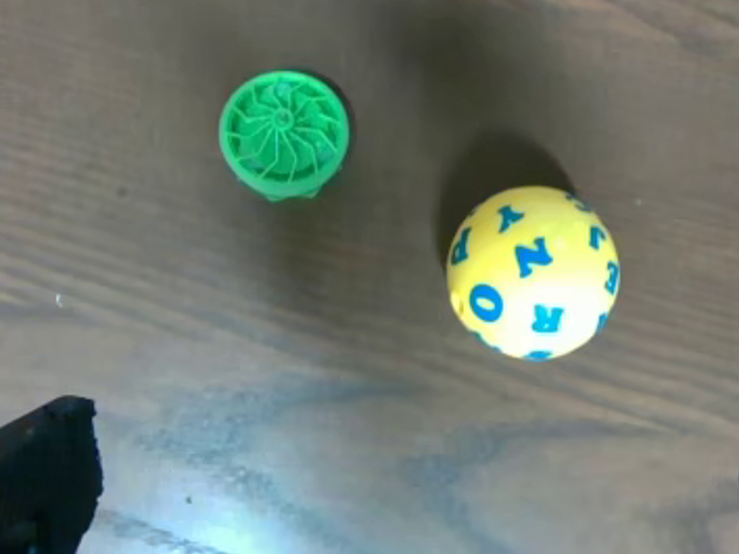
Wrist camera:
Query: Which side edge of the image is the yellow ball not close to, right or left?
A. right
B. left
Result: B
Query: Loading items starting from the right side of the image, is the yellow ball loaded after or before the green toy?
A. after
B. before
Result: B
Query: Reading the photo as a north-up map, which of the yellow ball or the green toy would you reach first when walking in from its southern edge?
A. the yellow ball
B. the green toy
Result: A
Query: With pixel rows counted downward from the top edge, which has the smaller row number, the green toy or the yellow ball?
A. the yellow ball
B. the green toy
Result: B
